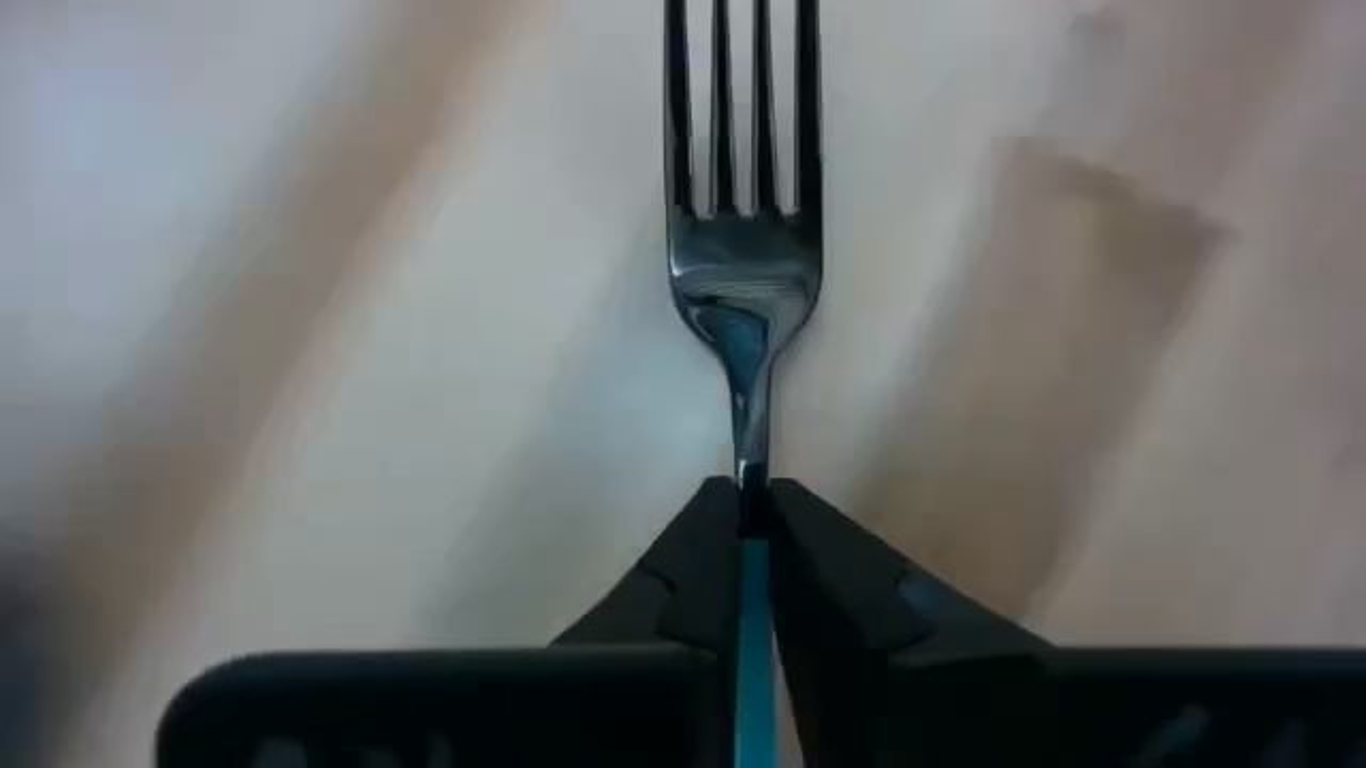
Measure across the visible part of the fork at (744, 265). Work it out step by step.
True span ≈ 2.6 cm
Edge pixels: (669, 267), (820, 264)
Span in the image = sqrt((820 - 669)^2 + (267 - 264)^2) = 151 px
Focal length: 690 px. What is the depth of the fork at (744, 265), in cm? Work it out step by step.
Distance = focal length * true span / span in the image = 690 * 2.6 / 151 = 11.9 cm
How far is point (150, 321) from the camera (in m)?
0.135
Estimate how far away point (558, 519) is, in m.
0.121
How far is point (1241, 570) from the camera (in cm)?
10.7
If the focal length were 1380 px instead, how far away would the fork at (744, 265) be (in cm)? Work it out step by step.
Distance = focal length * true span / span in the image = 1380 * 2.6 / 151 = 23.8 cm
